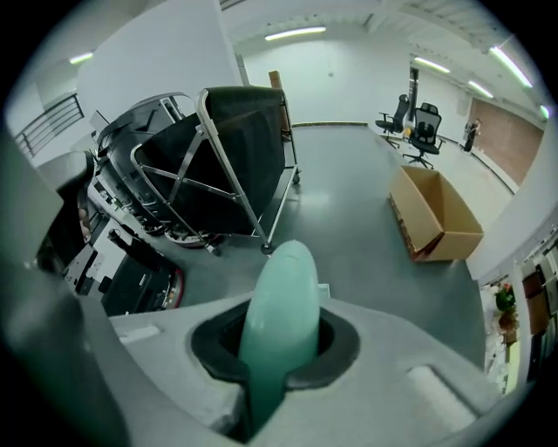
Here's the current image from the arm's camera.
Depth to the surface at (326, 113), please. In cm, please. 262.4 centimeters
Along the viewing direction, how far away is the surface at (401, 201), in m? 0.684 meters
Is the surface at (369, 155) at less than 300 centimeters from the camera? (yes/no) yes
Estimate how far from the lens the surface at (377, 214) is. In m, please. 0.843 meters
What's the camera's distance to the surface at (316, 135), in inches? 88.6 inches
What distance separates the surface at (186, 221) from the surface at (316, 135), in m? 2.657 meters
